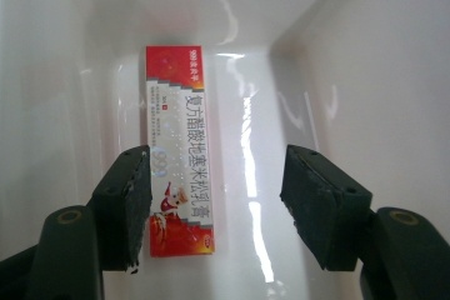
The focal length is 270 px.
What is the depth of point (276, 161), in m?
0.206
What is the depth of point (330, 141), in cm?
20.3
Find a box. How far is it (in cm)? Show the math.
Position in the image: (180, 223)
Edge pixels: (177, 47), (182, 254)
Apparent size = √((182 - 177)² + (254 - 47)²) = 207 px
True size ≈ 14.0 cm
Distance = focal length × true size / apparent size = 270 × 14.0 / 207 = 18.3 cm
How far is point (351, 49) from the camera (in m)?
0.173
